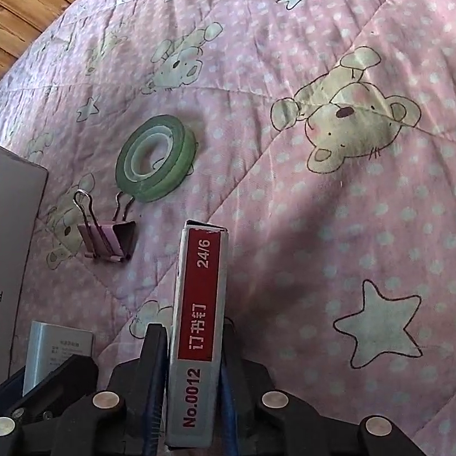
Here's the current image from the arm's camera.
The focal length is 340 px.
Input: If the camera pans steadily, which direction, right or left, makes the tape roll drop out of view soonest? Return JSON.
Output: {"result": "right"}
Input: Sharing only one half of the picture, right or left, which half would mostly show the tape roll? Return JSON.
Output: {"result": "left"}
